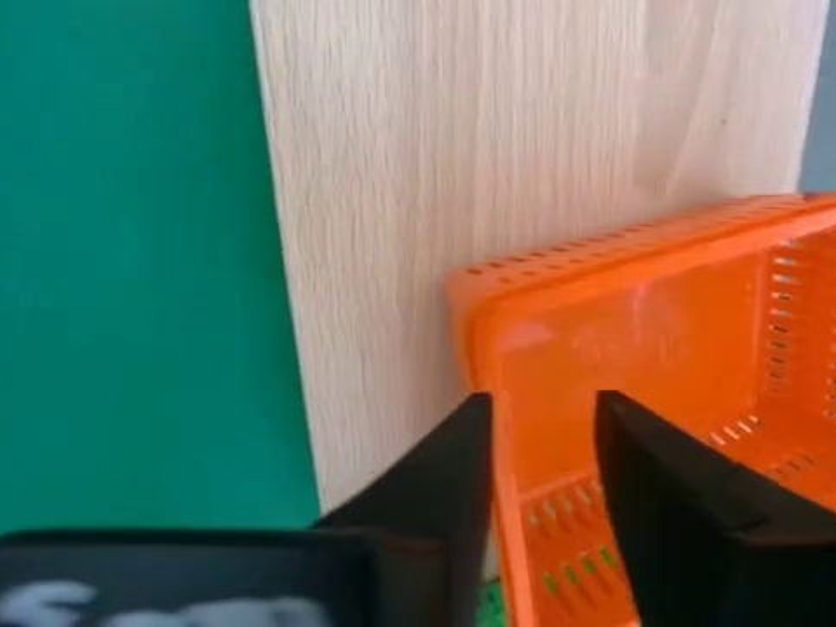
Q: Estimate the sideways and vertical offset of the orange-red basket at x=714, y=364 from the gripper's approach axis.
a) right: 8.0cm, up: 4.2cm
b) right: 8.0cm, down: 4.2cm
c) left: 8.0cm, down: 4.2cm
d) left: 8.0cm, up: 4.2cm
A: b
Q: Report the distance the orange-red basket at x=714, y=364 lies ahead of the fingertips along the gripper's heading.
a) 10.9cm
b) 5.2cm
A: a
